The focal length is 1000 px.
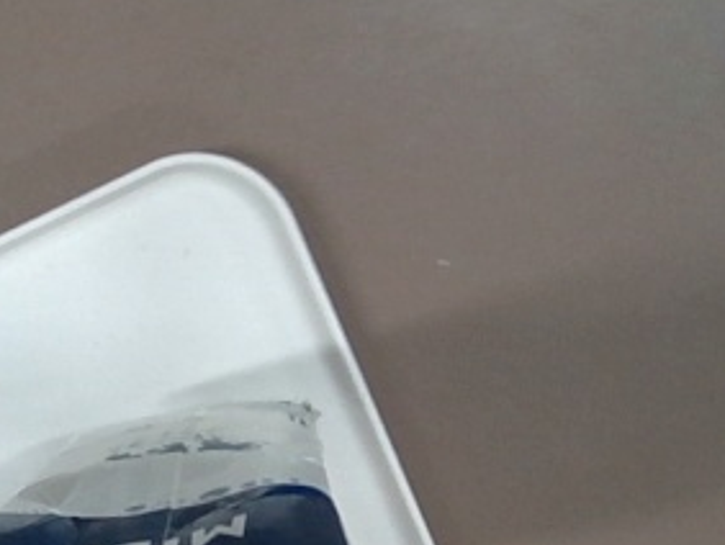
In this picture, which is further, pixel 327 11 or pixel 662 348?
pixel 662 348

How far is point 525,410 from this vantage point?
0.35 metres

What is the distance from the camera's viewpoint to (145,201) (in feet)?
1.05

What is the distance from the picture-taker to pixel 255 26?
0.32m

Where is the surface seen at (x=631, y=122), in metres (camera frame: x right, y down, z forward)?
(0.083, -0.046, 0.340)

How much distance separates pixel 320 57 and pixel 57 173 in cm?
9.2

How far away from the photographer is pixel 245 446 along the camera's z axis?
0.24m

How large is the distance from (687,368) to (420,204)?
10.7 centimetres

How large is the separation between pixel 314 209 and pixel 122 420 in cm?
9.5

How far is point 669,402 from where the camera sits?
353 mm

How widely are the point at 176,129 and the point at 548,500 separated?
0.18 meters

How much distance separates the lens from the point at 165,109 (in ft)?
1.06

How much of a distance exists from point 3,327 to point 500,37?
0.18 metres

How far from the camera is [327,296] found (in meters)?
0.33

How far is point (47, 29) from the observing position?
1.038 ft

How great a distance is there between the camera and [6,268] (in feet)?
1.04

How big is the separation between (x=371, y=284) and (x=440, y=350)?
0.108ft

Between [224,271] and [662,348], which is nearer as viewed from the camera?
[224,271]

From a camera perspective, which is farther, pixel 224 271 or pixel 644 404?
pixel 644 404

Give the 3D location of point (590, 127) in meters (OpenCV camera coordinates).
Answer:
(0.070, -0.045, 0.339)

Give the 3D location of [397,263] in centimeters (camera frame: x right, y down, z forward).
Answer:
(1.0, -0.2, 33.7)
